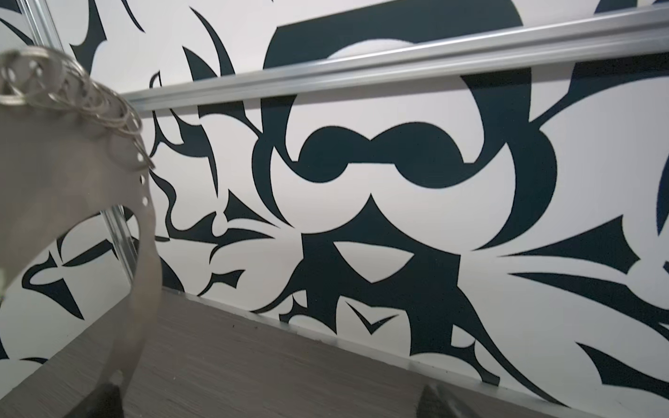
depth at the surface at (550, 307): 17.5 inches
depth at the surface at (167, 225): 25.1 inches
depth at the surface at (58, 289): 22.6 inches
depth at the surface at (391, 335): 21.3 inches
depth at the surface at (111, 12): 18.4 inches
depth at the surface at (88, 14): 19.0 inches
